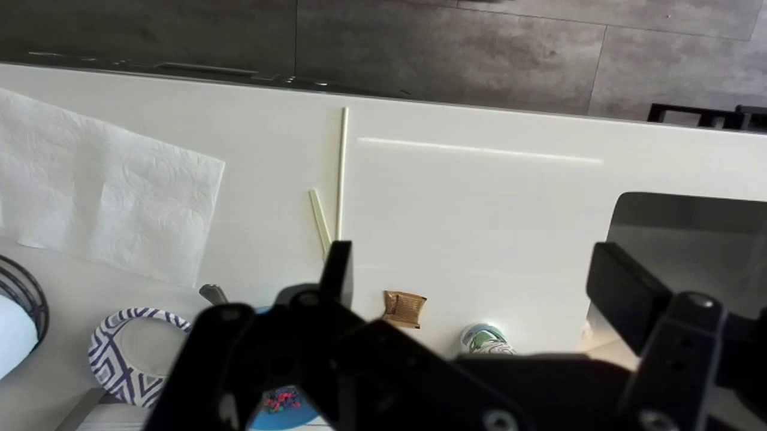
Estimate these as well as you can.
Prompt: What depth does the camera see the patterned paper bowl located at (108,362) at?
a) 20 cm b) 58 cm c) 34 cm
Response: b

